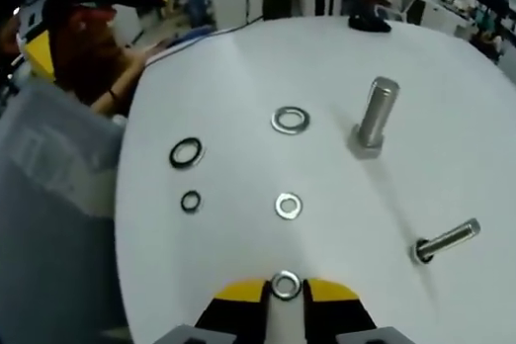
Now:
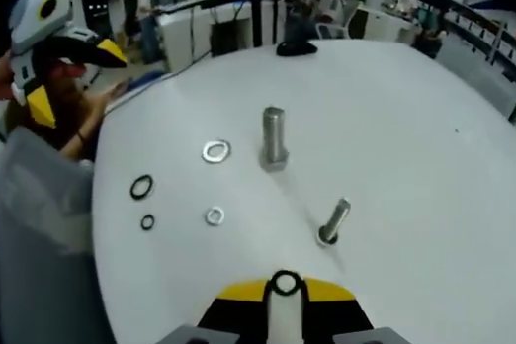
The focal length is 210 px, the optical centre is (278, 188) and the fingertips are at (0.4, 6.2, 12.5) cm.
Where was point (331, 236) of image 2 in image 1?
[429, 255]
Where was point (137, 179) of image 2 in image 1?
[181, 142]
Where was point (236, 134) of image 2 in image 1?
[315, 104]
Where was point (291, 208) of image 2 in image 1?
[384, 207]
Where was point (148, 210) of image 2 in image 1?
[194, 183]
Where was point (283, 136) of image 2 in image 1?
[388, 117]
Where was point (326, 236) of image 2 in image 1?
[423, 253]
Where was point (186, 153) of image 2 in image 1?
[249, 117]
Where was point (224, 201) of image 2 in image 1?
[302, 186]
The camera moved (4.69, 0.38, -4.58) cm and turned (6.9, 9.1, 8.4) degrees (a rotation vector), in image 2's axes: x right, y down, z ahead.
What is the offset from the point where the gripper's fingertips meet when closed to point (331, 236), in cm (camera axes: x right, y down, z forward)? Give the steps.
In image 1: (429, 255)
Lens distortion: too large to triangulate
Depth ≈ 16.9 cm
Right of the camera ≈ 4.4 cm
Down from the camera ≈ 4.1 cm
Offset = (right, down, depth) - fingertips = (4.4, 4.1, 16.9) - (0.4, 6.2, 12.5) = (4.0, -2.1, 4.4) cm
Is that point where the fingertips would close? no
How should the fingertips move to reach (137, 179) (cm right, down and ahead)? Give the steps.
In image 1: (181, 142)
Lens distortion: too large to triangulate
Depth ≈ 21.8 cm
Right of the camera ≈ -17.5 cm
Down from the camera ≈ -1.1 cm
Offset = (right, down, depth) - fingertips = (-17.5, -1.1, 21.8) - (0.4, 6.2, 12.5) = (-17.9, -7.3, 9.3) cm
Is that point where the fingertips would close? no
